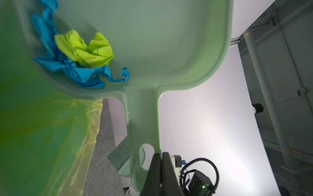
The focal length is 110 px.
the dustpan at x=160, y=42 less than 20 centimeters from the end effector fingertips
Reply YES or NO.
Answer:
YES.
